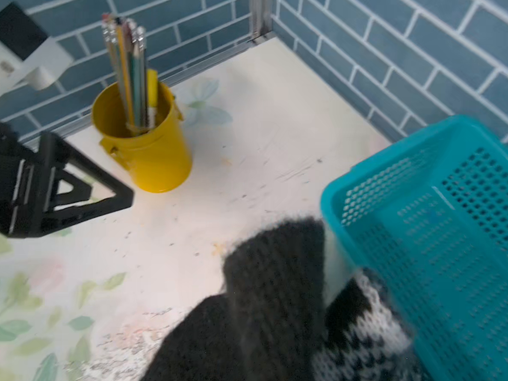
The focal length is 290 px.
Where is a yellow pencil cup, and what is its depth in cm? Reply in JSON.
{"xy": [152, 154], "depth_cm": 37.2}
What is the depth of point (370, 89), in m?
0.512
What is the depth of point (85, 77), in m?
0.485
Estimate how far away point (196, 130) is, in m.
0.503
